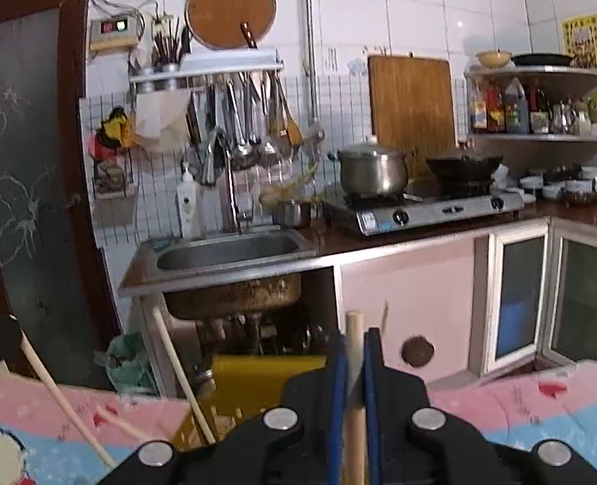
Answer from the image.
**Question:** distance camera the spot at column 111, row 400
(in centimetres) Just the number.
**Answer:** 51.1

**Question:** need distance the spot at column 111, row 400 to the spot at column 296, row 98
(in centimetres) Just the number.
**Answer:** 137.7

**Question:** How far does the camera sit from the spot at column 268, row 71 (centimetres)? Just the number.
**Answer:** 151.0

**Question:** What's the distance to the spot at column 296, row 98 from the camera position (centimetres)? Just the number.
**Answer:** 159.4

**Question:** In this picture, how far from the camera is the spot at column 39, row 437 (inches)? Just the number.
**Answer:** 16.5

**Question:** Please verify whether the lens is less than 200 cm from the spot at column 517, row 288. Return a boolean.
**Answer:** true

